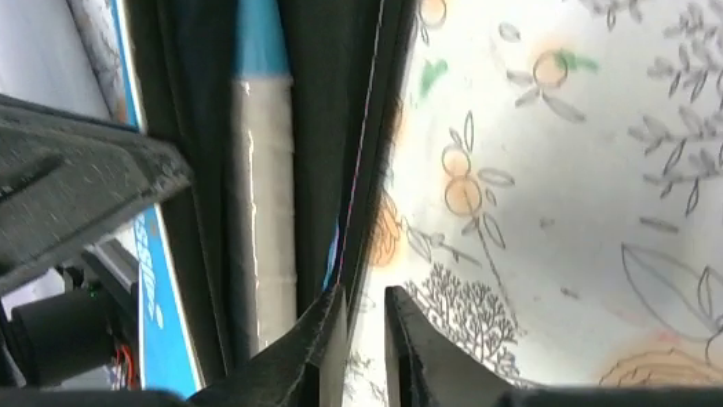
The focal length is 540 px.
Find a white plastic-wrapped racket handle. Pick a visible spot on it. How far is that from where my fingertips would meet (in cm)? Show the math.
Where the fingertips would meet: pixel (361, 301), depth ~ 14.9 cm
White plastic-wrapped racket handle: pixel (262, 184), depth ~ 16.9 cm
Ahead = object depth - fingertip depth = 16.9 - 14.9 = 2.0 cm
Right of the fingertips ~ -3.1 cm
Down from the fingertips ~ -3.4 cm
Total distance = sqrt(ahead**2 + right**2 + down**2) = sqrt(2.0**2 + (-3.1)**2 + (-3.4)**2) = 5.0 cm
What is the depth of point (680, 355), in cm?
11.9
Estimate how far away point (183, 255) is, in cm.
17.0
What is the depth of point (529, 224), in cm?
13.9
